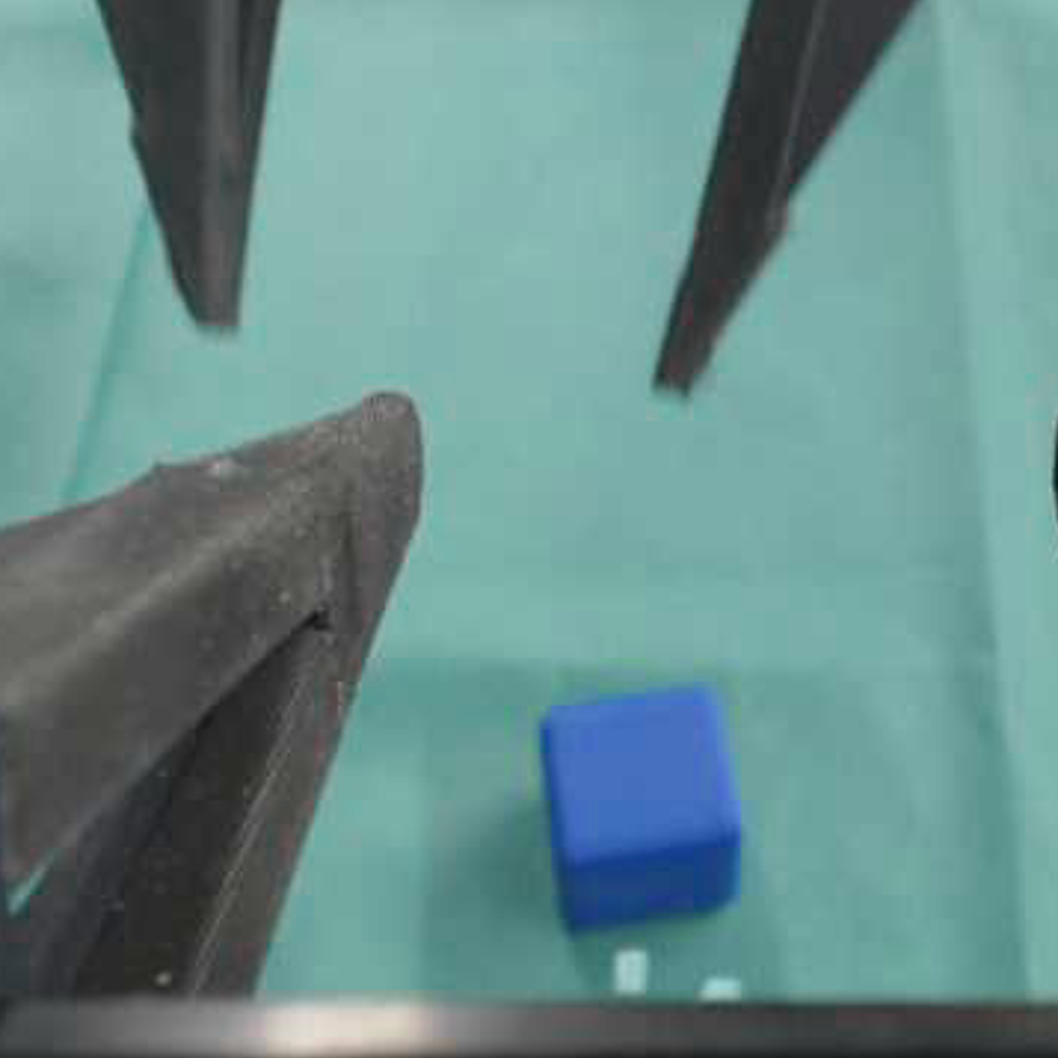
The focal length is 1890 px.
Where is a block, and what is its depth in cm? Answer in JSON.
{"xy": [638, 804], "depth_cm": 38.9}
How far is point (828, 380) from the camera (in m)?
0.512
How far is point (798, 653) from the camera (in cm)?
46.1
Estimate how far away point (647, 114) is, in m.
0.570
